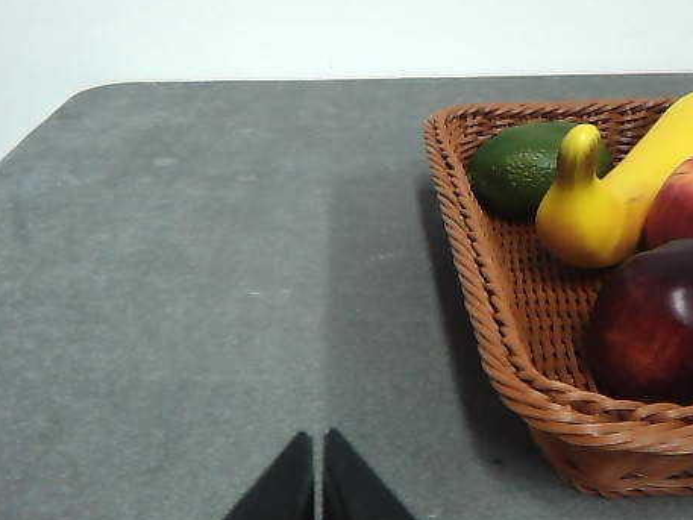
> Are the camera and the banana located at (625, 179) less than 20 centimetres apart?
no
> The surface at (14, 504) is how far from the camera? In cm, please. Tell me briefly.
Around 25.0 centimetres.
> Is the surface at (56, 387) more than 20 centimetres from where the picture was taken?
yes
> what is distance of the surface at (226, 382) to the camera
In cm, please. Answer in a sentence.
It's roughly 31.0 centimetres from the lens.
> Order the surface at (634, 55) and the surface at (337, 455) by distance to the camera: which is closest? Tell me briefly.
Closer: the surface at (337, 455)
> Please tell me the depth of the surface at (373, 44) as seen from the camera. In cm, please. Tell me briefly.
Looks like 70.2 centimetres.
